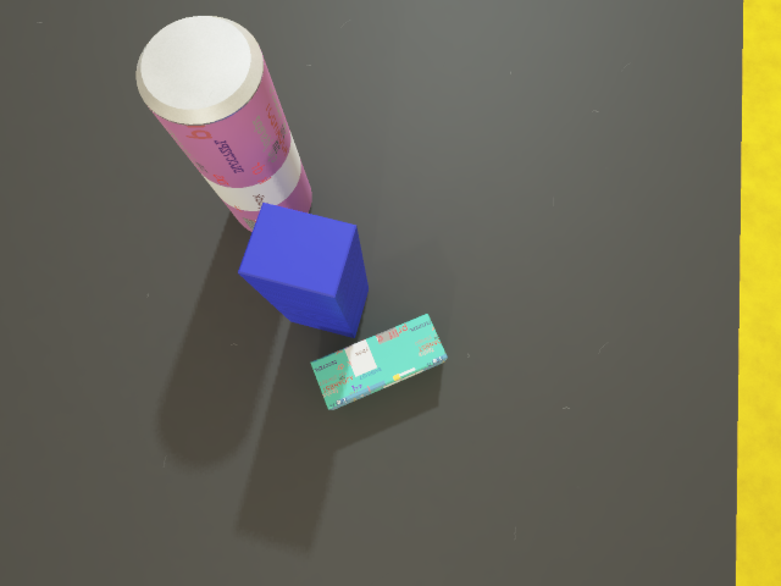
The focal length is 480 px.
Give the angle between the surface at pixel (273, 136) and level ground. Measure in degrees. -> About 90°.
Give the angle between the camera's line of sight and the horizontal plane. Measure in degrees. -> About 76°.
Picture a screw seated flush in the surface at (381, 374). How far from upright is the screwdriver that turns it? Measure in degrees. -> About 0°.
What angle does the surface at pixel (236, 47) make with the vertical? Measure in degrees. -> About 90°.
